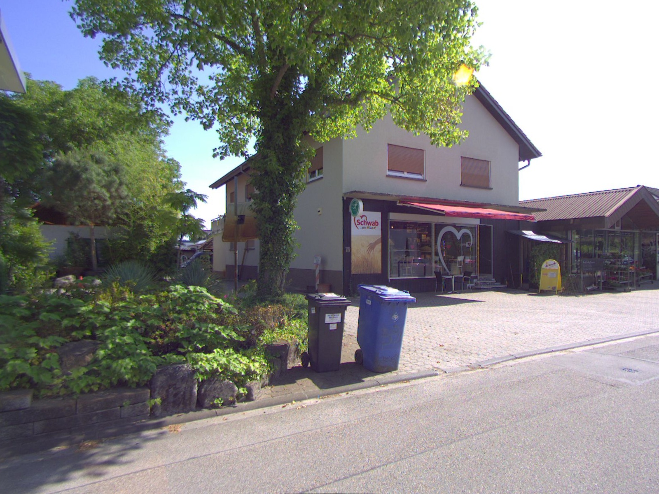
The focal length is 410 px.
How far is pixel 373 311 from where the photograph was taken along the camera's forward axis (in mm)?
5402

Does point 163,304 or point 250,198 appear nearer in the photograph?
point 163,304

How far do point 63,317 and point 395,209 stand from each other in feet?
42.8

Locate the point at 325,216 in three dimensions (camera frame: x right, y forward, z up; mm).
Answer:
(-143, 15809, 1146)

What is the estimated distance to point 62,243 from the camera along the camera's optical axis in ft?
63.1

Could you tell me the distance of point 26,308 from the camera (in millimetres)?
4637

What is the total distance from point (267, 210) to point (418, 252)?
13.6 meters

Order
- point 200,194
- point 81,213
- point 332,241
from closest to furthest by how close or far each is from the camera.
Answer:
point 200,194 → point 332,241 → point 81,213

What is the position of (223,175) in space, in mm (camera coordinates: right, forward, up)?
(-6799, 26089, 4396)

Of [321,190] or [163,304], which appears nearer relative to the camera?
[163,304]

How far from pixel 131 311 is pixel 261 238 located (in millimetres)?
3703

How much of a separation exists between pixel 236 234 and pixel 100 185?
10.7 m

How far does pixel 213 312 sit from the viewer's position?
5402 mm

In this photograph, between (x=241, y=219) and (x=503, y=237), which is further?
(x=503, y=237)

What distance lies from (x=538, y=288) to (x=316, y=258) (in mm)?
9554

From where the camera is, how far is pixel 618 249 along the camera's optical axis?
21.8 meters

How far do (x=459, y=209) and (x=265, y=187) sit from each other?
7.94 m

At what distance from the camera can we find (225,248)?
2865 centimetres

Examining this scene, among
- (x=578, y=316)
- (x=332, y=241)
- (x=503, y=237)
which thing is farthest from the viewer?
(x=503, y=237)

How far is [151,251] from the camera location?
1847cm

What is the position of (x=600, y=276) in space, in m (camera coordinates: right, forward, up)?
(12.83, 19.05, -1.31)

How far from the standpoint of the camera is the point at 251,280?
332 inches

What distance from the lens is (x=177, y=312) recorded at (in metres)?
5.04
